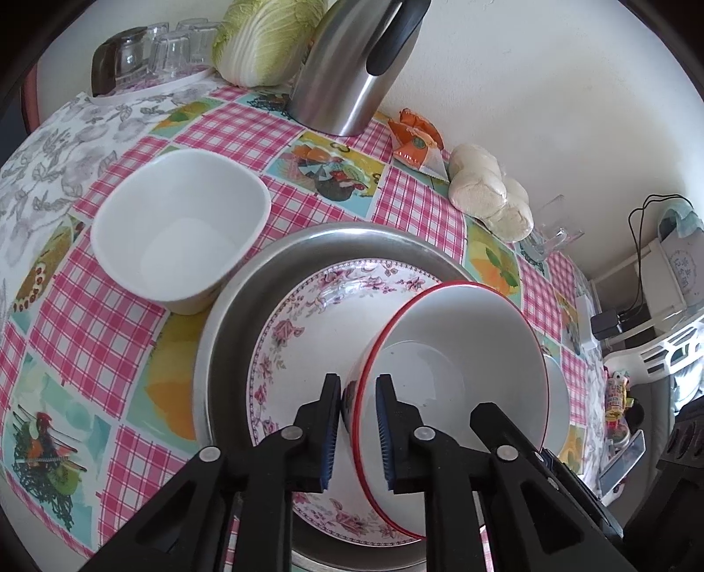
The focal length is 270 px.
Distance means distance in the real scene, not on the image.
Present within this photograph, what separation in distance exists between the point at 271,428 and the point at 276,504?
0.078m

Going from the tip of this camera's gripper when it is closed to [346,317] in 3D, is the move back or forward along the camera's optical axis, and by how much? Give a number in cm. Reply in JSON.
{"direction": "forward", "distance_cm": 4.6}

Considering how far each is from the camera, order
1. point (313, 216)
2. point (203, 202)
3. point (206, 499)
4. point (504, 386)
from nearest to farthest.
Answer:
point (206, 499)
point (504, 386)
point (203, 202)
point (313, 216)

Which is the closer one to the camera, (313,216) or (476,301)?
(476,301)

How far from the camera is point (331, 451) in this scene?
0.078m

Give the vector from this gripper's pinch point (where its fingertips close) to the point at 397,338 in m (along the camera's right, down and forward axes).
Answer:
(0.024, -0.018, 0.024)

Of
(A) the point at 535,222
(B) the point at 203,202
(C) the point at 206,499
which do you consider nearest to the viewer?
(C) the point at 206,499

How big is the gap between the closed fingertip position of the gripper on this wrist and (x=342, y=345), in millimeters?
45

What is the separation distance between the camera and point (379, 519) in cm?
12.3

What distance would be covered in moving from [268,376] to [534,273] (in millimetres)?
450

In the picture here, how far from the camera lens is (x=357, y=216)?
0.263 meters

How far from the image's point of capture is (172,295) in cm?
11.0

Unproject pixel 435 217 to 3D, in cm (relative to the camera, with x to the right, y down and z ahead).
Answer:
(9.9, -11.6, 31.3)

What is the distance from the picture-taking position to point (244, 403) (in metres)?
0.113

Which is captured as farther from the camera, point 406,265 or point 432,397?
point 406,265

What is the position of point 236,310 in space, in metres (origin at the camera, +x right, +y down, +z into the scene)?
(-0.061, 0.000, 0.128)

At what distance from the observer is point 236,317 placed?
0.416ft

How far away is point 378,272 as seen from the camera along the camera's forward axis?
181 mm

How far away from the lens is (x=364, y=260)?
171mm

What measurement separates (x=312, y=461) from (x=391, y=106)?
558 mm

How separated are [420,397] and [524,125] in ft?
1.769

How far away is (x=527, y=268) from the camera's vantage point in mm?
384

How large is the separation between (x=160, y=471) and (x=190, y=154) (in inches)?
8.55

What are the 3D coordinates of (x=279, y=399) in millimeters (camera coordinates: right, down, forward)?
(-41, 48, 135)

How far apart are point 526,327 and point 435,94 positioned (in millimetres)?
474

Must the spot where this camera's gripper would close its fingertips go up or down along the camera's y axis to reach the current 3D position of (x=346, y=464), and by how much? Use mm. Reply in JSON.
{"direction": "down", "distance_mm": 55}

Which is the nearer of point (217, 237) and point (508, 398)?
point (508, 398)
